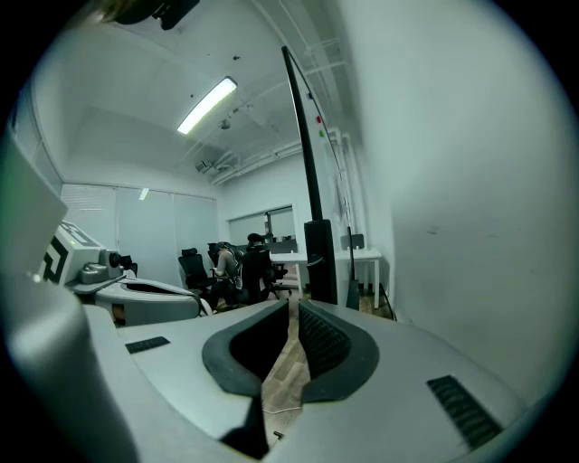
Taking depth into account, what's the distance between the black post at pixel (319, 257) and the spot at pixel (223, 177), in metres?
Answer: 3.907 m
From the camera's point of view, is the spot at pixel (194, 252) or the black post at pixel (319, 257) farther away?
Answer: The spot at pixel (194, 252)
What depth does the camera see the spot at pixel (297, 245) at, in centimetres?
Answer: 276.4 cm
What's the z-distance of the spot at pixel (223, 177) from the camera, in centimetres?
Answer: 328.9 cm
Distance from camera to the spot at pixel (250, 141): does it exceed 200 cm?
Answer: Yes
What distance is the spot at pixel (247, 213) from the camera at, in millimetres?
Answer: 3433 mm
